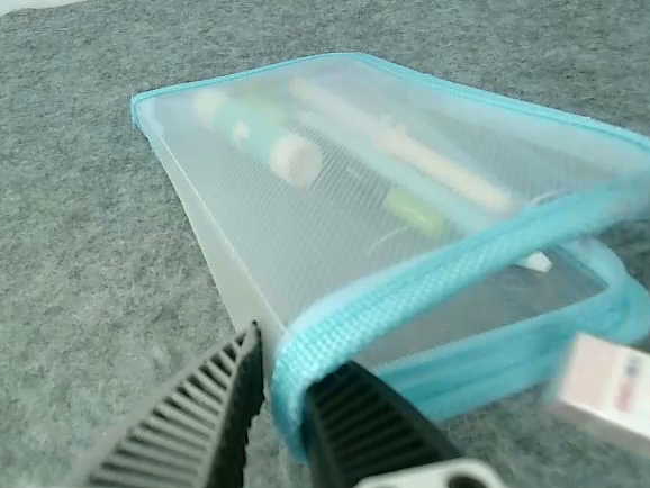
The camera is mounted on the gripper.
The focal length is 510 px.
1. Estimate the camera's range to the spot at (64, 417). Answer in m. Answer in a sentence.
From the lens, the spot at (64, 417) is about 0.188 m away.
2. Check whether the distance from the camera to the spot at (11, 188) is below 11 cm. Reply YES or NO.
NO
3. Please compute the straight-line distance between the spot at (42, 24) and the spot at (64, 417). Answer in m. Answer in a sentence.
The distance separating the spot at (42, 24) and the spot at (64, 417) is roughly 0.282 m.
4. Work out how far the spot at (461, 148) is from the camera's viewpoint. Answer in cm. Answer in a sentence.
The spot at (461, 148) sits 20.5 cm from the camera.
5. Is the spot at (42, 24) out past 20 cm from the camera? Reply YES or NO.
YES
